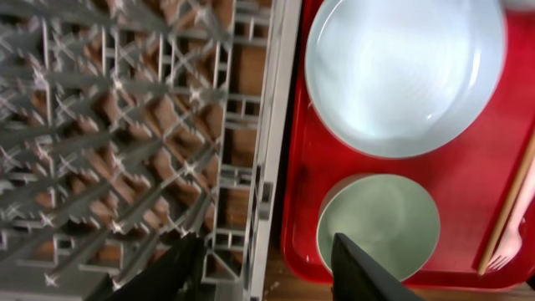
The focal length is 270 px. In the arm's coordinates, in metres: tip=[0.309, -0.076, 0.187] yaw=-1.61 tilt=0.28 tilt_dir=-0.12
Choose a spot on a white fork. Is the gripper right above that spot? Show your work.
White fork: at (510, 246)
Going straight down, the gripper lands at: (263, 151)
Error right in the picture ≈ 0.281 m
Error up in the picture ≈ -0.109 m
Picture right, in the arm's axes = (cos(yaw), sin(yaw)) = (cos(-1.61), sin(-1.61)) = (-0.039, -0.999)
Picture up, in the arm's axes = (-sin(yaw), cos(yaw)) = (0.999, -0.039)
Move = error right · picture right + error up · picture up = 0.281 · (-0.039, -0.999) + (-0.109) · (0.999, -0.039) = (-0.120, -0.276) m
Goal = tip + move = (0.309, -0.076) + (-0.120, -0.276) = (0.189, -0.352) m
Length of the move = √((-0.120)² + (-0.276)²) = 0.301 m
Lined up (within 0.02 m)? 0.301 ≥ 0.02, so no
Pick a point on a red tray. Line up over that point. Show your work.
Red tray: at (465, 171)
Going straight down, the gripper lands at: (263, 151)
Error right in the picture ≈ 0.223 m
Error up in the picture ≈ -0.024 m
Picture right, in the arm's axes = (cos(yaw), sin(yaw)) = (cos(-1.61), sin(-1.61)) = (-0.039, -0.999)
Picture up, in the arm's axes = (-sin(yaw), cos(yaw)) = (0.999, -0.039)
Move = error right · picture right + error up · picture up = 0.223 · (-0.039, -0.999) + (-0.024) · (0.999, -0.039) = (-0.033, -0.222) m
Goal = tip + move = (0.309, -0.076) + (-0.033, -0.222) = (0.276, -0.298) m
Length of the move = √((-0.033)² + (-0.222)²) = 0.224 m
Lined up to begin with (within 0.02 m)? 0.224 ≥ 0.02, so no
